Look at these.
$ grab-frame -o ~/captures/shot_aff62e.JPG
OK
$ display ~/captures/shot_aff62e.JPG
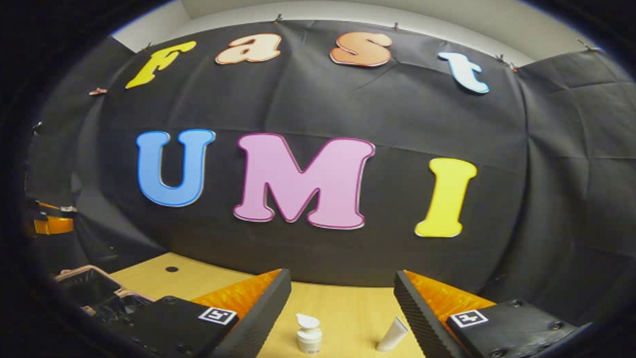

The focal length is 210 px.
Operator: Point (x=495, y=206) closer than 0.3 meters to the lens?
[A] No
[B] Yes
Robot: A
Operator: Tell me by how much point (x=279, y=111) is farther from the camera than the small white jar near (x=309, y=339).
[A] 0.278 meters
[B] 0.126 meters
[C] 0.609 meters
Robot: A
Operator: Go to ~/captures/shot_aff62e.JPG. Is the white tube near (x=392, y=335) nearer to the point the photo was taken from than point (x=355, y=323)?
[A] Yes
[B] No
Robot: A
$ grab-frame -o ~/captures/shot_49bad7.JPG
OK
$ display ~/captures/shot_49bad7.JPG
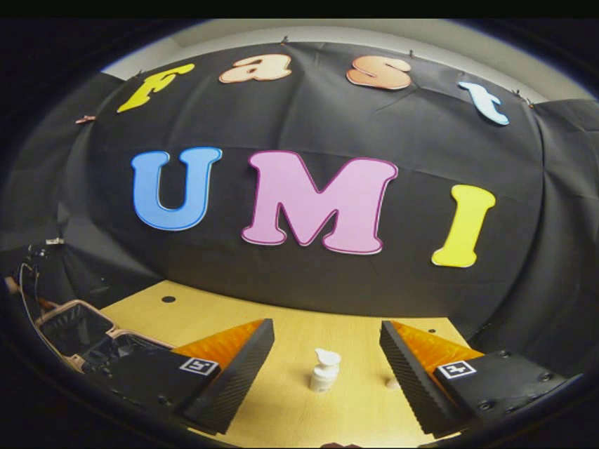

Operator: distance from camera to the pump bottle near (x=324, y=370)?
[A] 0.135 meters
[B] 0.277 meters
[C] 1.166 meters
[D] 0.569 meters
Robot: B
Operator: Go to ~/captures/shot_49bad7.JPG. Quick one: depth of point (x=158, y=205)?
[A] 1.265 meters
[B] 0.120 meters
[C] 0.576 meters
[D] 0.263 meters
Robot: C
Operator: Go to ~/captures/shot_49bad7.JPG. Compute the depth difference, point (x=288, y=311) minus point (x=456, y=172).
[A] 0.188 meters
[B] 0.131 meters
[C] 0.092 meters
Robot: A
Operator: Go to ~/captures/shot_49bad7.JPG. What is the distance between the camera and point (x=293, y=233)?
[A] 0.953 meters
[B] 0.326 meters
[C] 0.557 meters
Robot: C
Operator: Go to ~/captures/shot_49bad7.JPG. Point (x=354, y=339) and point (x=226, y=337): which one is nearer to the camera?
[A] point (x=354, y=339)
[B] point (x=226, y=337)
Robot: B
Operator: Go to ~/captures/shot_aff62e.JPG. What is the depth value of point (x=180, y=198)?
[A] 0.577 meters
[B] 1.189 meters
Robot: A
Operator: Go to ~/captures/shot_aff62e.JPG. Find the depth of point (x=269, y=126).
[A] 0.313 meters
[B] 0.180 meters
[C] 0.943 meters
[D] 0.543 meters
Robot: D
